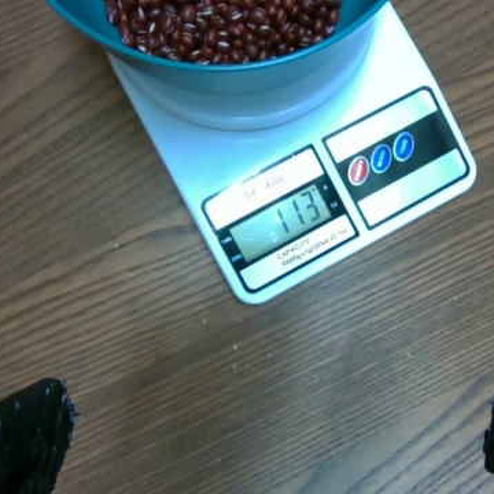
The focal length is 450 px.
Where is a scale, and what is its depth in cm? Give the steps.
Position in the image: (312, 165)
Edges: (177, 185), (421, 55)
Span in the image = sqrt((421 - 177)**2 + (185 - 55)**2) = 276 px
Physical span ~ 15.0 cm
Distance from the camera = focal length * physical span / span in the image = 450 * 15.0 / 276 = 24.5 cm
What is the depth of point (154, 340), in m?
0.24
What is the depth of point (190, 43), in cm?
20.5
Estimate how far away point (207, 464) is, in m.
0.24
